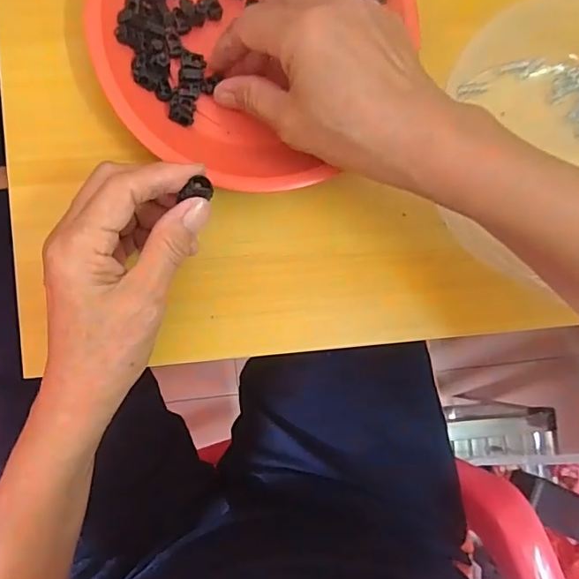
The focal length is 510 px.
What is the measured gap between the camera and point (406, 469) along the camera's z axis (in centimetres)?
45.3

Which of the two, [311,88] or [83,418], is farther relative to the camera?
[311,88]

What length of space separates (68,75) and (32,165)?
61 millimetres

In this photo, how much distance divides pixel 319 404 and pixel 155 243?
10.43 inches

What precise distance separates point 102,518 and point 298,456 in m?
0.17

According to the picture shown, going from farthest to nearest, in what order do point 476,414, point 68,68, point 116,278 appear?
point 476,414
point 68,68
point 116,278

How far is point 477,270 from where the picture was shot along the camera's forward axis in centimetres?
34.7

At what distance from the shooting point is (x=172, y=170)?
249mm

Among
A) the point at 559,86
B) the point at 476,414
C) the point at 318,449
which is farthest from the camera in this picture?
the point at 476,414

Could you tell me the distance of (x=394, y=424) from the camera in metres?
0.47

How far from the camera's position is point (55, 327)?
23.4 cm

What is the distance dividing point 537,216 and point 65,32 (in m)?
0.28

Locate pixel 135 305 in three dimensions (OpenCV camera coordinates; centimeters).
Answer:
(-7.5, 0.8, 23.4)

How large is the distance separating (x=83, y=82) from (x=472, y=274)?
27.3cm

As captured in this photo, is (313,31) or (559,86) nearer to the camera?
(313,31)

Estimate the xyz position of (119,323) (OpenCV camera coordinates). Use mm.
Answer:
(-83, 17, 231)

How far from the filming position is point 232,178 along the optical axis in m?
0.31

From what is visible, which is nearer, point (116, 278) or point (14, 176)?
point (116, 278)

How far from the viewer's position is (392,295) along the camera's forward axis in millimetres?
356

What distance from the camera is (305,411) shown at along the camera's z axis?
0.46 meters

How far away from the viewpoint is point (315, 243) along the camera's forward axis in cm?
33.9

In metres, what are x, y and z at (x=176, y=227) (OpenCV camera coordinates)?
(-0.059, -0.031, 0.252)

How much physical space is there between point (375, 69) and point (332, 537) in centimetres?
33.1
